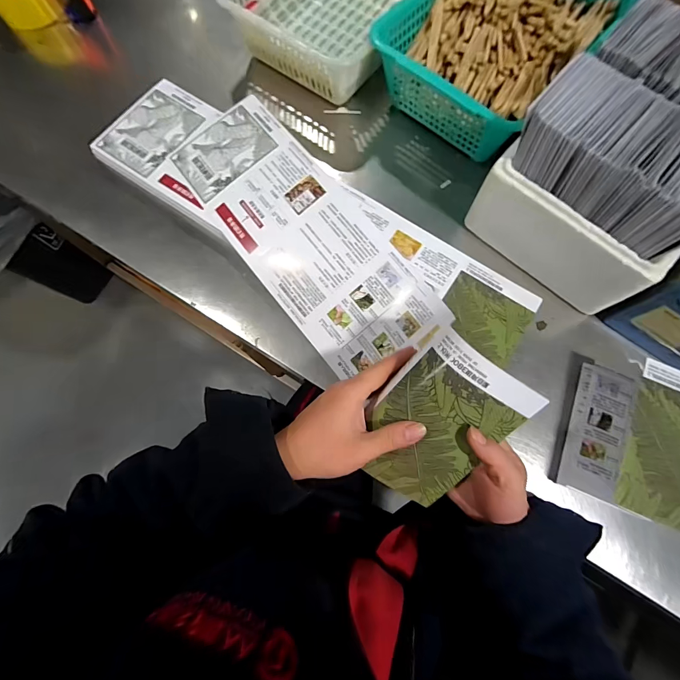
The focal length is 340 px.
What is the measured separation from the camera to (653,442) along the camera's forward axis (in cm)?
35.3

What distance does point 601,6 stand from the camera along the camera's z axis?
545 millimetres

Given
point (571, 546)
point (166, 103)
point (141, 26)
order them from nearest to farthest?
point (571, 546) < point (166, 103) < point (141, 26)

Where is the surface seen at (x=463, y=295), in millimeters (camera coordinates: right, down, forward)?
(166, -59, 460)

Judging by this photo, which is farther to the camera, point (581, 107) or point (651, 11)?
point (651, 11)

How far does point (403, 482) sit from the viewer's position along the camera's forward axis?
0.339 meters

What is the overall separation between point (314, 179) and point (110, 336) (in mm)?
1377

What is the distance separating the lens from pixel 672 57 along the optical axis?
384mm

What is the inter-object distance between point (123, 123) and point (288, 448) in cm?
59.7

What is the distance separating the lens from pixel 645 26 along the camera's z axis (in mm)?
402

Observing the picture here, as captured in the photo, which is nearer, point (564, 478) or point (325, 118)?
point (564, 478)

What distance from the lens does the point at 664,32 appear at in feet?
1.300

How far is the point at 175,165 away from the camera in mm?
538

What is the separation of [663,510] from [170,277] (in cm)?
76.5

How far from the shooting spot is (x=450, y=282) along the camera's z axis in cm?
46.8

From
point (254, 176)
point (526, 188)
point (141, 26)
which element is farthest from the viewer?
point (141, 26)

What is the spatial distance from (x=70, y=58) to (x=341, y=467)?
0.996 m

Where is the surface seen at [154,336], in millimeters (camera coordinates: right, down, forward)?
(-833, -12, 1564)

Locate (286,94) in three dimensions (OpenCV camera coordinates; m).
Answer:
(-0.094, -0.432, 0.617)

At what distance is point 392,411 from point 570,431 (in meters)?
0.273

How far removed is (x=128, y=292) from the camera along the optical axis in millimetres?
1445

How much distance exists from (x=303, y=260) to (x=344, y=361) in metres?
0.149

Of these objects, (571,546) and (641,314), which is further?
(641,314)
